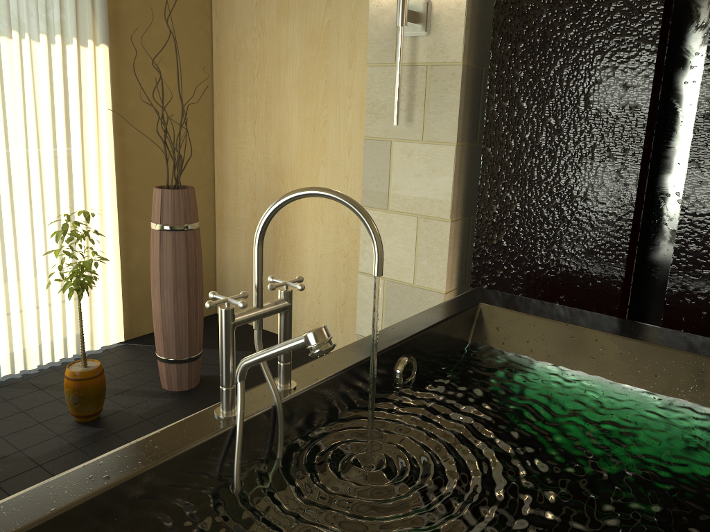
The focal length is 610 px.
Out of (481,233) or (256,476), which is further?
(481,233)

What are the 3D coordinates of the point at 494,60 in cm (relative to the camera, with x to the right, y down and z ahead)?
(52, -74, 232)

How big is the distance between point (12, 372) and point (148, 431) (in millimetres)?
936

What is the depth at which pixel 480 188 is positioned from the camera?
2.44 meters

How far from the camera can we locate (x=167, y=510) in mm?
1094

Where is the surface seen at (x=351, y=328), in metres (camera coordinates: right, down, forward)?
(-0.02, 0.40, 3.38)

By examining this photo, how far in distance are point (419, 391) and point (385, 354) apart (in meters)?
0.14

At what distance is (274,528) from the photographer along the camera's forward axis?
107 cm

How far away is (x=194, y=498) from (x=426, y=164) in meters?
1.74

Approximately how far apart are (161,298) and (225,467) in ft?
5.79

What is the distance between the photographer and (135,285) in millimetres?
3545

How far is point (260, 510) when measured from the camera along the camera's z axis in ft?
3.70

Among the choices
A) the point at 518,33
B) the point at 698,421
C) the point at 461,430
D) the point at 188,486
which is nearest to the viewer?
the point at 188,486

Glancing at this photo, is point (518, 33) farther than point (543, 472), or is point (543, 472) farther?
point (518, 33)

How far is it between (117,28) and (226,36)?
2.09 ft

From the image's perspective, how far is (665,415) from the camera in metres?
1.55

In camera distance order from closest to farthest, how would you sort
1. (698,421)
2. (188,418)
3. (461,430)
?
(188,418) → (461,430) → (698,421)

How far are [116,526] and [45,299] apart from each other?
2405mm

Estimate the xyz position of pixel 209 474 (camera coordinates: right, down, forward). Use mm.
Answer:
(-276, 413, 1162)

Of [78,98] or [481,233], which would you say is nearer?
[481,233]

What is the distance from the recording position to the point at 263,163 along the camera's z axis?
359cm

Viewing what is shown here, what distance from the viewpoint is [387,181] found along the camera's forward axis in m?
2.68

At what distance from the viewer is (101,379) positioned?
2.63 metres
